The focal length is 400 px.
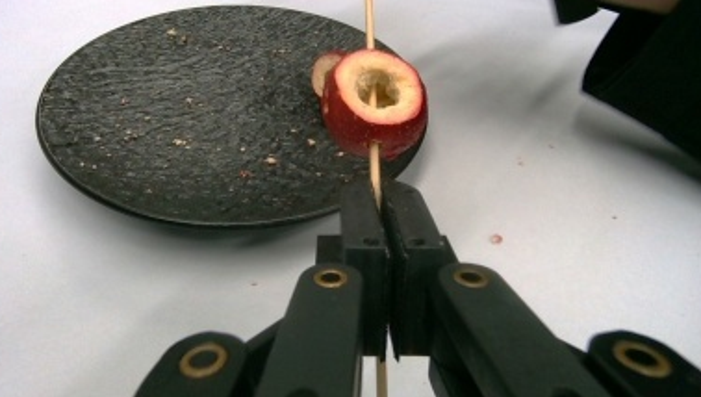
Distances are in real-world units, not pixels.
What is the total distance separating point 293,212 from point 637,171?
0.219 metres

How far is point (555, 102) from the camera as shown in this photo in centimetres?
29.8

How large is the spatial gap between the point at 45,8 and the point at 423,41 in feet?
0.997

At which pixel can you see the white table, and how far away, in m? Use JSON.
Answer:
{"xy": [43, 275], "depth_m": 0.160}

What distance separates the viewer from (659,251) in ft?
0.693

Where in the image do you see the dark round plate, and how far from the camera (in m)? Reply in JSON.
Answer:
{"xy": [147, 108], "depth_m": 0.219}

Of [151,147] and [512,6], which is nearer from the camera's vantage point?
[151,147]

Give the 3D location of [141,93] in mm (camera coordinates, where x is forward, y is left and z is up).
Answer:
(226, 120, 61)

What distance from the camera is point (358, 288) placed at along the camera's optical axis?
0.225 ft

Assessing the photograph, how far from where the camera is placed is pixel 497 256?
0.644 ft

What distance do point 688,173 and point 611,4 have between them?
0.381 ft

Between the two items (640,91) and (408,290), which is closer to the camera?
(408,290)

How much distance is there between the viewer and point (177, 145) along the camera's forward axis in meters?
0.204

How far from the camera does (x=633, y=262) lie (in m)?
0.204

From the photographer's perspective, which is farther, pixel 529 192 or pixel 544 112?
pixel 544 112

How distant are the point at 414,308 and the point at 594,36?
416mm

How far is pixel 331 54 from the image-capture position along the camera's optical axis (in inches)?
9.08

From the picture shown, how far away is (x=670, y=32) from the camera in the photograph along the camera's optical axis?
0.213 m

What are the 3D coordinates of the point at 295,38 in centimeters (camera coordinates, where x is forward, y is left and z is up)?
(28.5, 4.0, 11.5)
